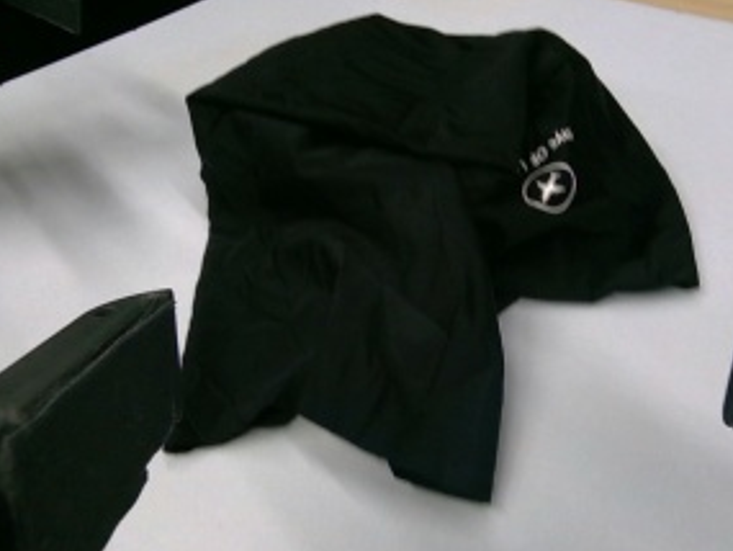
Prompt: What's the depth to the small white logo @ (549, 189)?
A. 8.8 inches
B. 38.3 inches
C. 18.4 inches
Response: A

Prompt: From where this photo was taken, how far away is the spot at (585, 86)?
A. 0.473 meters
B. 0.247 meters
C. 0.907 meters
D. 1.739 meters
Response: B

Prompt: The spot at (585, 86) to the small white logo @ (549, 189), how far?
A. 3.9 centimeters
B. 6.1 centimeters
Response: B

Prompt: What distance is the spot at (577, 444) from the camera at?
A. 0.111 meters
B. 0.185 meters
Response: B

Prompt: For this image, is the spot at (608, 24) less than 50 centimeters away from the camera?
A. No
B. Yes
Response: B

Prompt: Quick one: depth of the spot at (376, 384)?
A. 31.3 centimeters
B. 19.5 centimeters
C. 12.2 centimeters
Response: B

